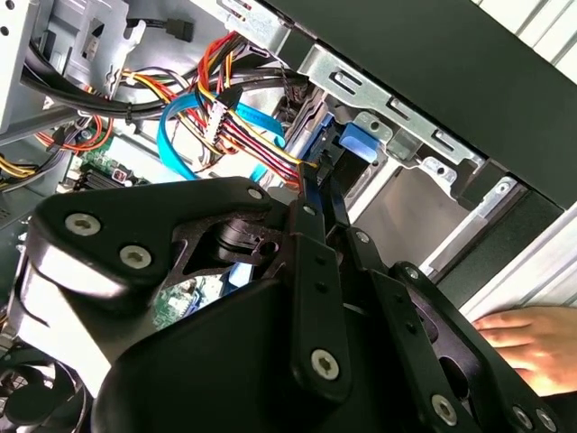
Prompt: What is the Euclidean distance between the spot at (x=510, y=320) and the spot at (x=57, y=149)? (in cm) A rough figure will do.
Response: Approximately 45 centimeters.

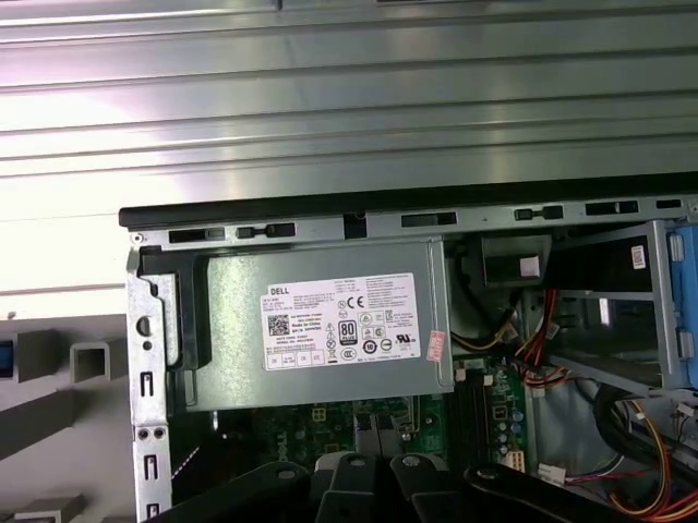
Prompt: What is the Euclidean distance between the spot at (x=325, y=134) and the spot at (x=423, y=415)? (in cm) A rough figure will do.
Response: Approximately 25 centimeters.

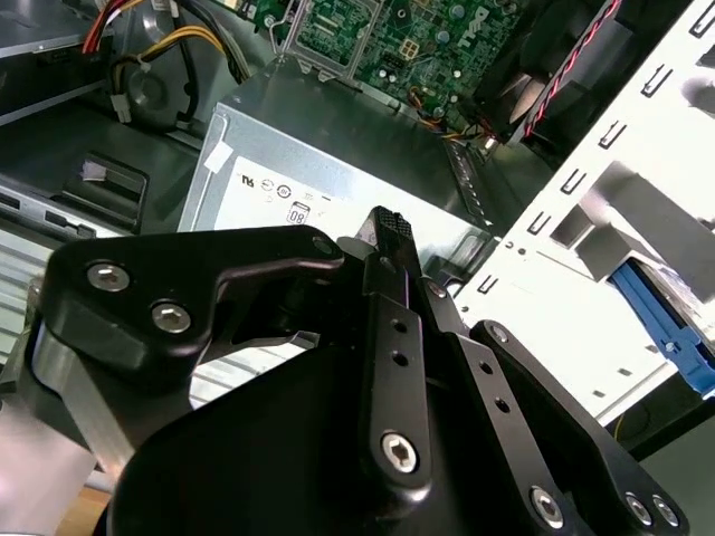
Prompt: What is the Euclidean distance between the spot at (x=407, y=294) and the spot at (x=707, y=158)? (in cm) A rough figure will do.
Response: Approximately 36 centimeters.

